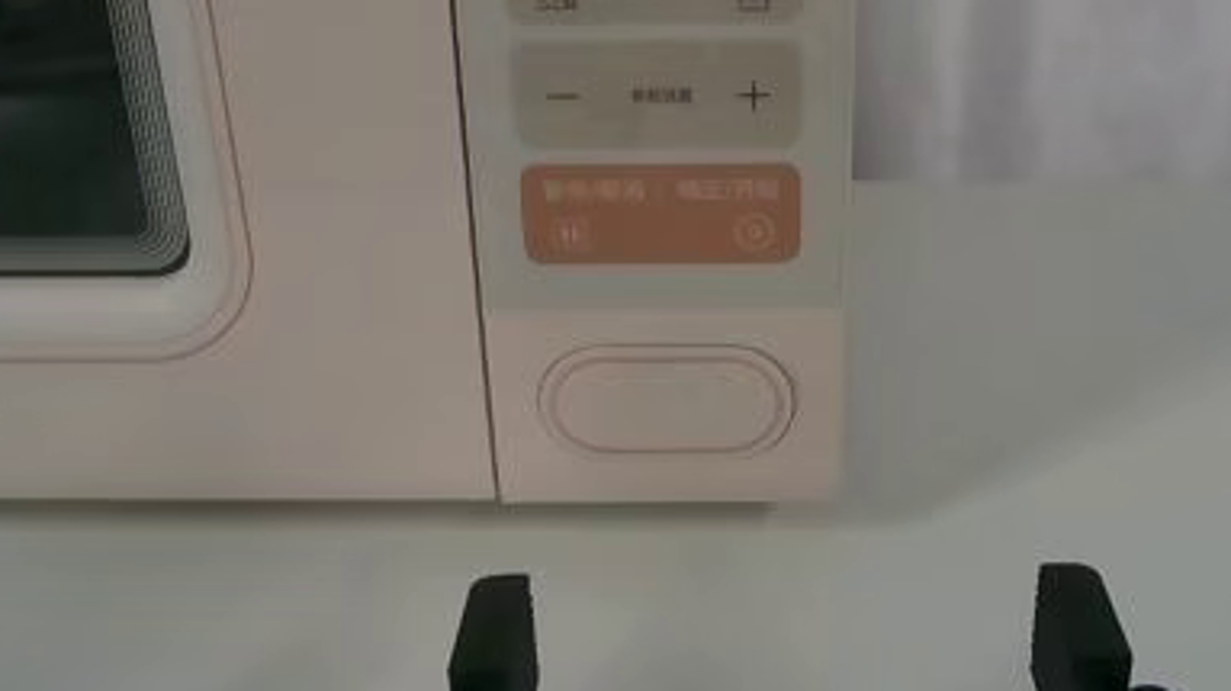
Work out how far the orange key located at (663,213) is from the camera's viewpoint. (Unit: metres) Maybe 0.267 m.
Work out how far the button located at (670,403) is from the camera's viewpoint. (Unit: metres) Maybe 0.286 m.
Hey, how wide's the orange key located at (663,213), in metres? roughly 0.022 m
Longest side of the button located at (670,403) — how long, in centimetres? around 5.7 cm
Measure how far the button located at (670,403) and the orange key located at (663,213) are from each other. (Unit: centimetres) Around 4.7 cm, point to point.
